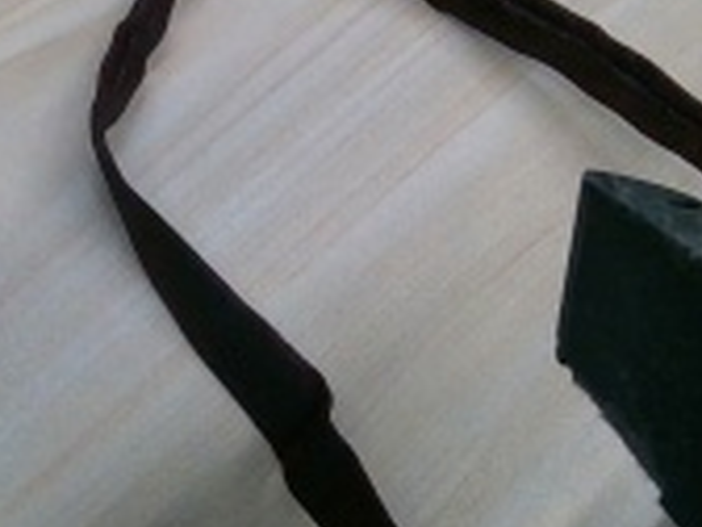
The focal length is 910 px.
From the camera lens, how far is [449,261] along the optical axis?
0.563 feet

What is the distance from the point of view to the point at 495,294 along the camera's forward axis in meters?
0.17

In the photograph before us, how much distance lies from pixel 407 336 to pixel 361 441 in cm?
2.0

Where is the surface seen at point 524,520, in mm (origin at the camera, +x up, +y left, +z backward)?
(-41, -27, -156)

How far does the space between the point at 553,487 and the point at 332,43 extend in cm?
9.3

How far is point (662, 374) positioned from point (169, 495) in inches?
3.30

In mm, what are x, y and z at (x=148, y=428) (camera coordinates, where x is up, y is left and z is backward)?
(-27, 34, -149)

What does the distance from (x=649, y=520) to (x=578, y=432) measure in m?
0.02

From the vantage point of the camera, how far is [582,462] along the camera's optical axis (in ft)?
0.53

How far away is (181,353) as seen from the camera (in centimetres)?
15.5

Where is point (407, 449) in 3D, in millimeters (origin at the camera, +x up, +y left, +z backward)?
(-30, -8, -157)

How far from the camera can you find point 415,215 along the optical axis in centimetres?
17.4

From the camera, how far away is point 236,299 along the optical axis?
0.16 metres

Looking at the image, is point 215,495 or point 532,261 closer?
point 215,495

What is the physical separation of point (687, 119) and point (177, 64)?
102mm

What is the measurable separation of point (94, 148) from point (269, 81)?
4.0 cm

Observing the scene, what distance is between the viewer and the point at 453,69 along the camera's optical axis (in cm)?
18.9

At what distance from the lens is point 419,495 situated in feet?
0.51

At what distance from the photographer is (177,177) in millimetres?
168
